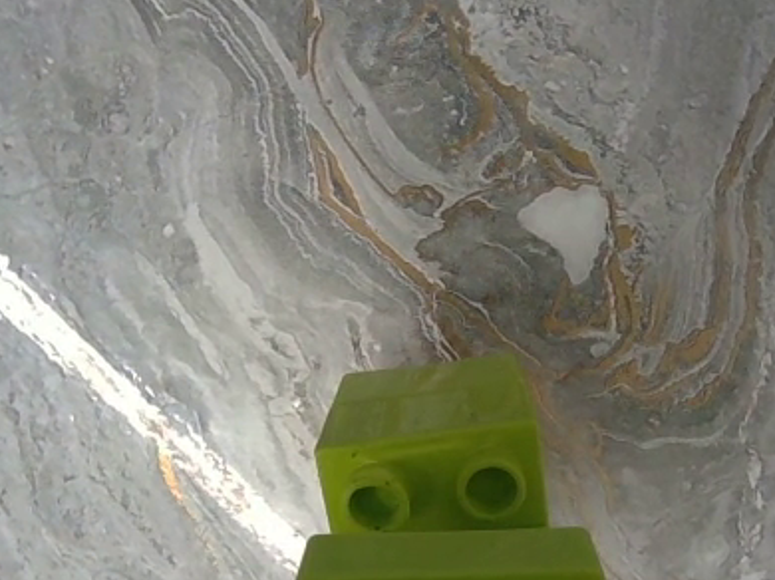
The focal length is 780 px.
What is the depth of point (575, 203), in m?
0.17
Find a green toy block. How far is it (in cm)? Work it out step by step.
Location: (426, 449)
Opposite edges: (319, 466), (538, 438)
Span in the image = √((538 - 319)² + (466 - 438)²) = 221 px
Actual span ≈ 3.0 cm
Depth = focal length × actual span / span in the image = 780 × 3.0 / 221 = 10.6 cm
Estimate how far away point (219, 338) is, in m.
0.18
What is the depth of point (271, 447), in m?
0.19
